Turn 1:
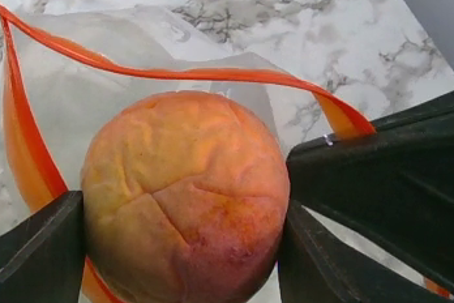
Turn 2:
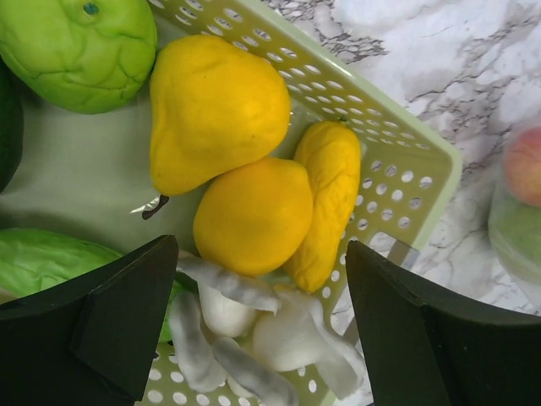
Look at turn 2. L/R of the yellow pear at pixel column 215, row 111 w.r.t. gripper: left
